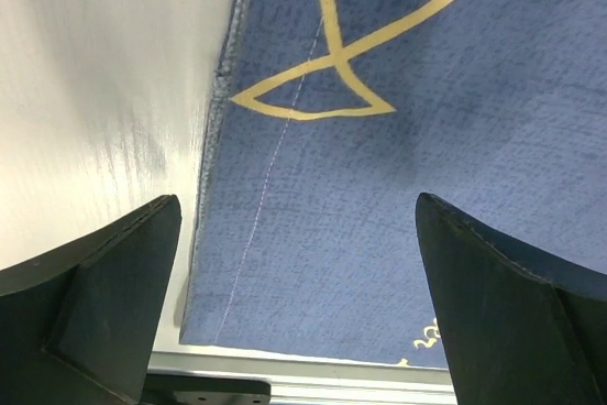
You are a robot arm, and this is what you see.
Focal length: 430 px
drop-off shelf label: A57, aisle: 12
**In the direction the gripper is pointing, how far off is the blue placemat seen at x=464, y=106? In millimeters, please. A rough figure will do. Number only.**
16

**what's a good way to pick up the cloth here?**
pinch it gently at an edge or a fold and lift slowly so it doesn't slip or snag.

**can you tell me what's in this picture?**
a blue piece of fabric with yellow line designs lies flat on a light surface, with two dark gripper fingers reaching in from the bottom corners.

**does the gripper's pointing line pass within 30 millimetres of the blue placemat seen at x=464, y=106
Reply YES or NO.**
NO

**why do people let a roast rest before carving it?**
resting lets the juices settle back into the meat so less runs out when you cut it.

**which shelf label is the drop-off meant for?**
the drop-off shelf label is A57.

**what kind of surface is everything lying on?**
it's a pale, slightly shiny surface, with a metallic-looking strip along one edge.

